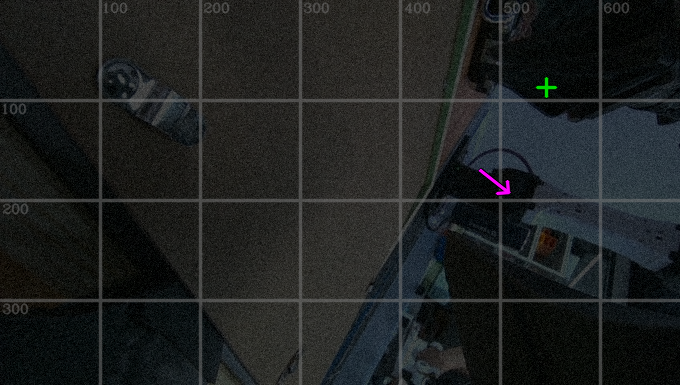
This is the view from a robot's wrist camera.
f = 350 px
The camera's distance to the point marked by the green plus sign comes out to 12.1in.
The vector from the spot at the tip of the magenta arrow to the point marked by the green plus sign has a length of 11.6in.
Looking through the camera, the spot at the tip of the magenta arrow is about 22.6in away.
